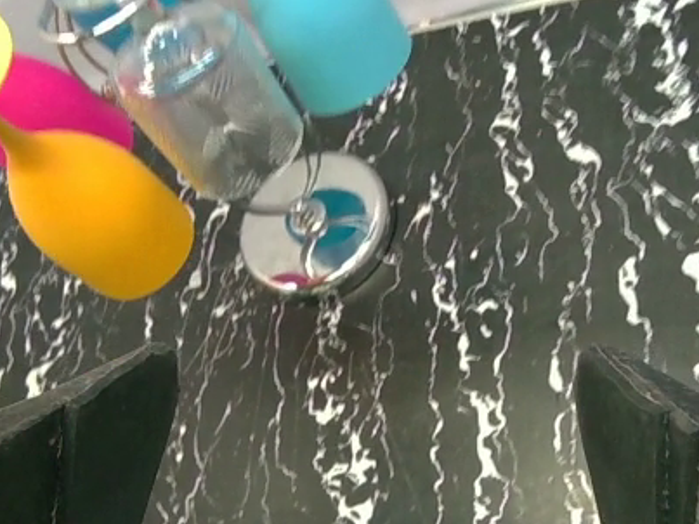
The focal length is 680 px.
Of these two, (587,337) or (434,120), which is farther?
(434,120)

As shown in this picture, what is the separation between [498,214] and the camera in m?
0.56

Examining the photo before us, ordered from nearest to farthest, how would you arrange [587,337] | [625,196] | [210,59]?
1. [210,59]
2. [587,337]
3. [625,196]

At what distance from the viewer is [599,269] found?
499mm

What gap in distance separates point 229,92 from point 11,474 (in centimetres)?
25.8

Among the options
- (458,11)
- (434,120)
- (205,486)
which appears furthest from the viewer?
(458,11)

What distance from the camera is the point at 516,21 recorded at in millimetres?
639

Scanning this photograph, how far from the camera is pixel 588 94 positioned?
570 mm

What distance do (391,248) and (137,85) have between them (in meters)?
0.30

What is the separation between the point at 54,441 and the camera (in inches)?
3.87

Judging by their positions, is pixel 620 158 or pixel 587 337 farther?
pixel 620 158

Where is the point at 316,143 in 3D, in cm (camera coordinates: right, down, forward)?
(-3.1, -11.4, 66.7)

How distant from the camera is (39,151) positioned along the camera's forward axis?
36.8 cm

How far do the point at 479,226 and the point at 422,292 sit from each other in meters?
0.07

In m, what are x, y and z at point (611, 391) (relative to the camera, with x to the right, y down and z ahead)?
(0.048, 0.024, 0.121)

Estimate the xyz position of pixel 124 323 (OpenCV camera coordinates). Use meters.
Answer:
(-0.213, 0.059, 0.668)

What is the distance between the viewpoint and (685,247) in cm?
47.9

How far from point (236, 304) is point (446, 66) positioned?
0.30m

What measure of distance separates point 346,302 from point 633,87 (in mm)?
302

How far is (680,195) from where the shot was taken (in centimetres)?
49.8

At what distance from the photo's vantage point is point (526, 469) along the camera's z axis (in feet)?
1.50
